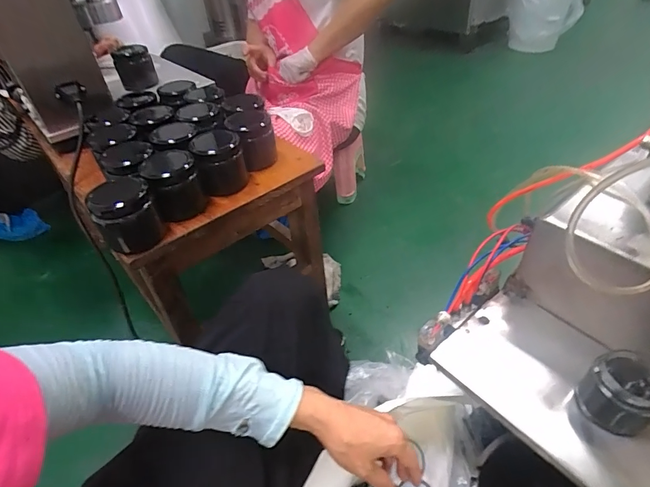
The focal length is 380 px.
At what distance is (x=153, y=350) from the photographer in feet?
1.102

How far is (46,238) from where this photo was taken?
1126mm

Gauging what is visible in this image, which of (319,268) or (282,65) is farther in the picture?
(282,65)

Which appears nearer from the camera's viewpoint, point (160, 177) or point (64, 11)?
point (160, 177)

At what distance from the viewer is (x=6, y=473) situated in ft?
0.694

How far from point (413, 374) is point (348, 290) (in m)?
0.307

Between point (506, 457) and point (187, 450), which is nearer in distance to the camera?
point (187, 450)

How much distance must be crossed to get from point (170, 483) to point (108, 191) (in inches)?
12.65

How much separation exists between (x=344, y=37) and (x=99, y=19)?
1.706ft

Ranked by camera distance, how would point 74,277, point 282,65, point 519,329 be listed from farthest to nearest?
point 74,277, point 282,65, point 519,329

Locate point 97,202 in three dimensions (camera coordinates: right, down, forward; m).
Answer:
(-0.240, -0.043, 0.404)

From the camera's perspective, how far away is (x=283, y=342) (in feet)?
1.386

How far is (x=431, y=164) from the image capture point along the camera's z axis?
4.610 ft

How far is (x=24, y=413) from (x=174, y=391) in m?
0.117

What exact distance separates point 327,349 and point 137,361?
0.632 feet

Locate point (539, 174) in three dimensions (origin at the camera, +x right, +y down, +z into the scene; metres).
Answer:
(0.270, -0.087, 0.482)

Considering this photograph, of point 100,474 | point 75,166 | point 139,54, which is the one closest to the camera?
point 100,474

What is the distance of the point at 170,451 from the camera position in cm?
41.4

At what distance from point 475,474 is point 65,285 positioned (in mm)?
1067

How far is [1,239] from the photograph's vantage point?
3.604 feet

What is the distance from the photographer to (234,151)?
495 mm

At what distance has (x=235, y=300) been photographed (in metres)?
0.445

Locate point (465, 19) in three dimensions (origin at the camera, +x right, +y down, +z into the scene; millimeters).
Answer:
(717, -1145, 1958)
